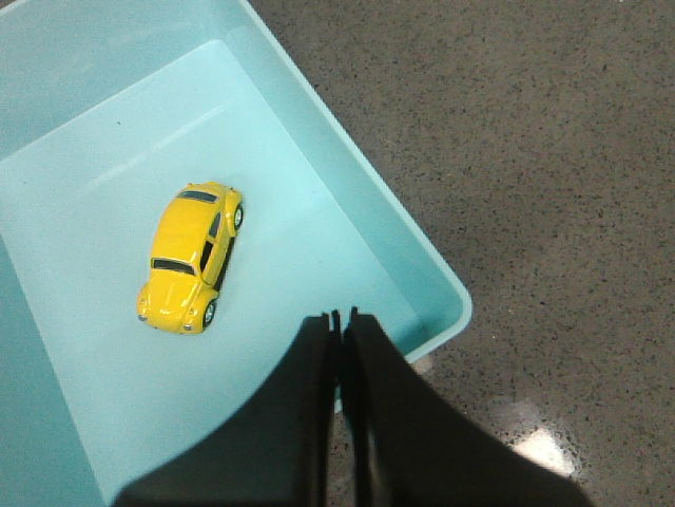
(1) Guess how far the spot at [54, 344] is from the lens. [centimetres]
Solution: 34.9
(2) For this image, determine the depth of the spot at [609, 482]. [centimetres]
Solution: 29.2
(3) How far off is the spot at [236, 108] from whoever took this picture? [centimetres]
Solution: 40.2
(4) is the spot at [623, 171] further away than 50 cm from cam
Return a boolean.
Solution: False
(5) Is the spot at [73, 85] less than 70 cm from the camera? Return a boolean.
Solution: True
